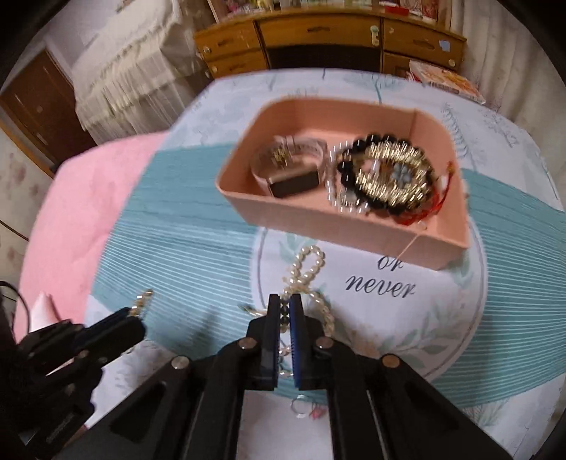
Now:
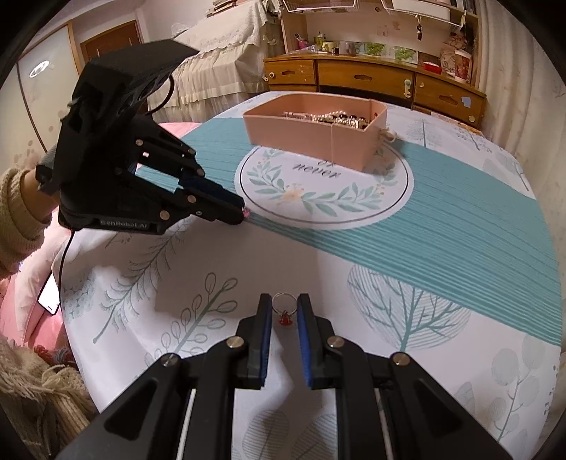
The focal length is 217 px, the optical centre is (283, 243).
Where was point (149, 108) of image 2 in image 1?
[83, 126]
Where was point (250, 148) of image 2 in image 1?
[249, 237]
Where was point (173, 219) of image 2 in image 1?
moved
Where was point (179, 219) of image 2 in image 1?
moved
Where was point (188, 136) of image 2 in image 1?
[134, 200]
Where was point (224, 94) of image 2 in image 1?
[158, 87]
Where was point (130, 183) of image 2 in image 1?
moved
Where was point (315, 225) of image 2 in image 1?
hidden
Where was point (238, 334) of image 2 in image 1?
on the gripper
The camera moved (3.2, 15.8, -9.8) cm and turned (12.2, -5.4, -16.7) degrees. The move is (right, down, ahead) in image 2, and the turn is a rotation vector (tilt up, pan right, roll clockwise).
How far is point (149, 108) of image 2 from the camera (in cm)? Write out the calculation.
In image 1: (83, 126)
Lens distortion: too large to triangulate
Depth by eye ≈ 166.2 cm
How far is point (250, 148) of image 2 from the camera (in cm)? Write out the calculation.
In image 1: (249, 237)
Lens distortion: too large to triangulate
Depth by eye ≈ 27.6 cm
